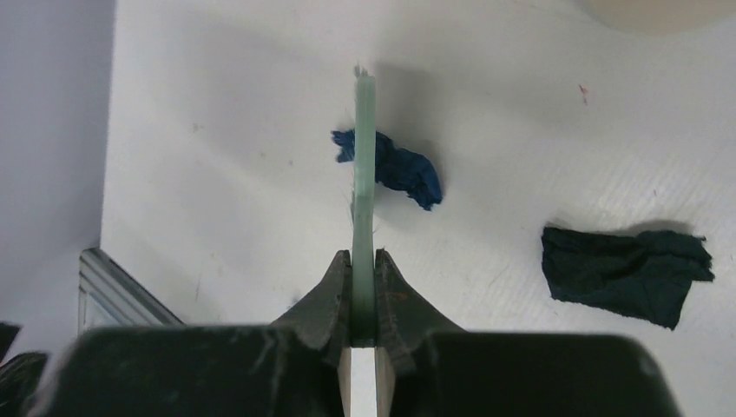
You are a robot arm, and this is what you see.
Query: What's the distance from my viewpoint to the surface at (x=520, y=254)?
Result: 0.260 m.
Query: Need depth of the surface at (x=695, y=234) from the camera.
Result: 0.210 m.
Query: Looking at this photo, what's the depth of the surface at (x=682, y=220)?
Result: 0.212 m.
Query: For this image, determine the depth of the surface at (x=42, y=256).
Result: 0.538 m.
